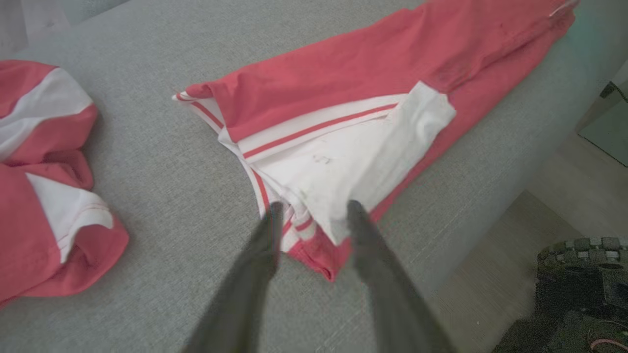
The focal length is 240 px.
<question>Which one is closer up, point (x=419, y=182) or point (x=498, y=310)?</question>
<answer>point (x=419, y=182)</answer>
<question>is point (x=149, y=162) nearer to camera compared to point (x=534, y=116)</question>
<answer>Yep.</answer>
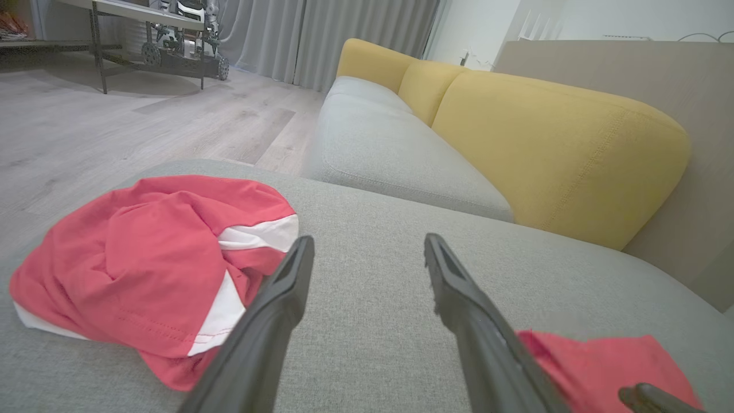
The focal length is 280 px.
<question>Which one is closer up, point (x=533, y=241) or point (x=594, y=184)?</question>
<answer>point (x=533, y=241)</answer>
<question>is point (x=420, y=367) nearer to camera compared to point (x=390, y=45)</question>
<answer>Yep.</answer>
